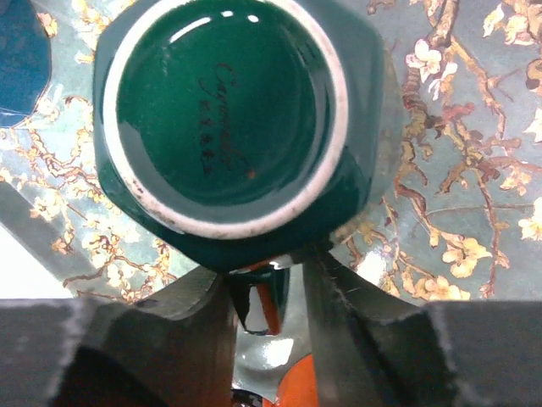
The camera is separated from the spot at pixel (75, 240) by 20.1 cm.
The spot at pixel (179, 41) lies at roughly 6.6 cm from the camera.
The photo places the spot at pixel (40, 47) at a depth of 18.8 cm.
Of the two, the spot at pixel (278, 188) and the spot at pixel (509, 104), the farther is the spot at pixel (509, 104).
The spot at pixel (390, 313) is at a depth of 6.7 cm.
In this image, the depth of the spot at pixel (365, 254) is roughly 17.1 cm.
